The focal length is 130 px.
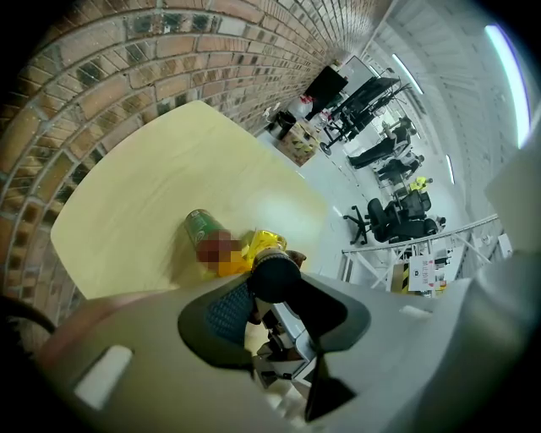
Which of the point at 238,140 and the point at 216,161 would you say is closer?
the point at 216,161

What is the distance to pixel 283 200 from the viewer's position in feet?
1.164

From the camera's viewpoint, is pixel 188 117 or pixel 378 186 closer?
pixel 188 117

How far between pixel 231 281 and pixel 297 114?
1979 mm

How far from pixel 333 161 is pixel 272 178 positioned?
2219mm

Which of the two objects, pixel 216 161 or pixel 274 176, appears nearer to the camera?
pixel 216 161

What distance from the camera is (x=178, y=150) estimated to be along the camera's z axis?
0.255m

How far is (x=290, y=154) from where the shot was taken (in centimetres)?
147.5

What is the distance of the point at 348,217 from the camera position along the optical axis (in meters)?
1.704

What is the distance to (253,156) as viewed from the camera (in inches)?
13.82

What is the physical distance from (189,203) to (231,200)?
9.0 cm

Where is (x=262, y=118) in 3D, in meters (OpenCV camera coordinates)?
(-0.098, -0.918, 1.088)

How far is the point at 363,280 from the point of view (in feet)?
4.483

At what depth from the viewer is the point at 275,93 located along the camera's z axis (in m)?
0.860

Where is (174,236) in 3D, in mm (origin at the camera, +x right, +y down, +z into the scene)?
(-187, 46, 207)

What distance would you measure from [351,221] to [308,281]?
2.108 metres

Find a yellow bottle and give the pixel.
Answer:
[233, 264]

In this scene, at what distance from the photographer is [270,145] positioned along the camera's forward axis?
1448mm
